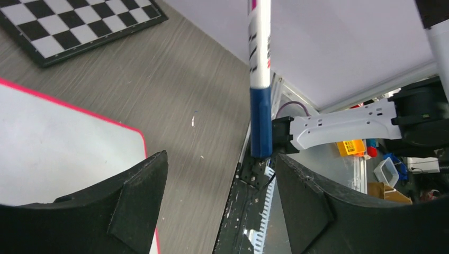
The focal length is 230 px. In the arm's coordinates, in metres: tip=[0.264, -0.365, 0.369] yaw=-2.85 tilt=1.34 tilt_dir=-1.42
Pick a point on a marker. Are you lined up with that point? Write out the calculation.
Marker: pixel (258, 112)
Where the gripper would land if lowered straight down: (124, 205)
Error right in the image: about -0.002 m
Error up in the image: about 0.012 m
Image right, in the arm's axes = (cos(yaw), sin(yaw)) = (cos(-2.85), sin(-2.85)) = (-0.958, -0.287)
Image up, in the arm's axes = (-sin(yaw), cos(yaw)) = (0.287, -0.958)
Move = error right * image right + error up * image up = -0.002 * (-0.958, -0.287) + 0.012 * (0.287, -0.958) = (0.005, -0.011) m
New position = tip + move = (0.264, -0.365) + (0.005, -0.011) = (0.269, -0.376) m
Length of the move = sqrt(0.005^2 + (-0.011)^2) = 0.012 m
Lined up (within 0.02 m)? 0.012 < 0.02, so yes
